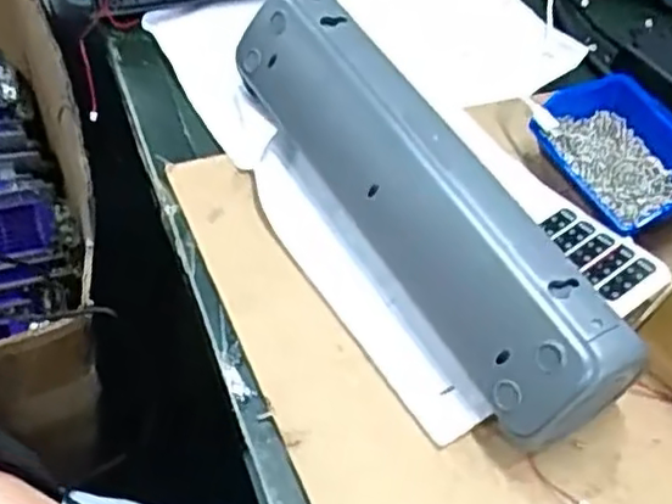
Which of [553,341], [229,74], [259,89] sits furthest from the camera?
[229,74]

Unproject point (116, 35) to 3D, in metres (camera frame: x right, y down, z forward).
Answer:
(-0.150, -0.148, 0.536)

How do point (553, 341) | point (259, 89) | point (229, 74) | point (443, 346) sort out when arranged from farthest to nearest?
1. point (229, 74)
2. point (259, 89)
3. point (443, 346)
4. point (553, 341)

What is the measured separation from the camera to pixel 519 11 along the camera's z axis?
0.597 meters

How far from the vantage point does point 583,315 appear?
37.0 cm

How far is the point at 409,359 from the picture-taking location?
424 millimetres

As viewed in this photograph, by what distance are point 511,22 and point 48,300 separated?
0.492 meters

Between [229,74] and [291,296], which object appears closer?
[291,296]

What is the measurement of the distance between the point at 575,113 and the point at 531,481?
0.850 ft

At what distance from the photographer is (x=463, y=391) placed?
0.412m

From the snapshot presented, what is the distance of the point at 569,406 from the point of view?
1.208 feet

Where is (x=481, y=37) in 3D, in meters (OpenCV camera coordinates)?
(0.113, -0.167, 0.613)

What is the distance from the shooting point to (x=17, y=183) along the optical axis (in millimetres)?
840

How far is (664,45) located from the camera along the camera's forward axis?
0.590 m

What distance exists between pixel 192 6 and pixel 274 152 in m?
0.145

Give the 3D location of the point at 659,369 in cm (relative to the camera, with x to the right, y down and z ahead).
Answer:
(17.8, 6.5, 43.7)

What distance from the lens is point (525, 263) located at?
385 millimetres

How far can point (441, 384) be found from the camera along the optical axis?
1.360 feet

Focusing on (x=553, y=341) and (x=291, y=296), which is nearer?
(x=553, y=341)

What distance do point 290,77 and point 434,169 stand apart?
117mm

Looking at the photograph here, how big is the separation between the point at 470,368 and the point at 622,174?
0.653 feet

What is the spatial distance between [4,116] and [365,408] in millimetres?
699

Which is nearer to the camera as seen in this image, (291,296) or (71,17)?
(291,296)
